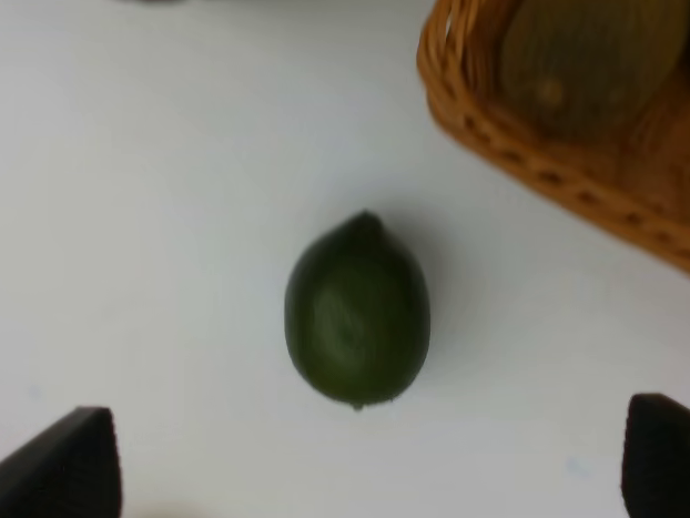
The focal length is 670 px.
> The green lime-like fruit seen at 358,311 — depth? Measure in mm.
223 mm
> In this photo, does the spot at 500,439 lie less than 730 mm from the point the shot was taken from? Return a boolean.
True
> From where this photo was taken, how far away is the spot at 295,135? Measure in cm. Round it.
29 cm
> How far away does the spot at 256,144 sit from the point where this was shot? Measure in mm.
292 mm
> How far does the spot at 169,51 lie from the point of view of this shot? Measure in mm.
290 mm
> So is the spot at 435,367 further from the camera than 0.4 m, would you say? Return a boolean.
False
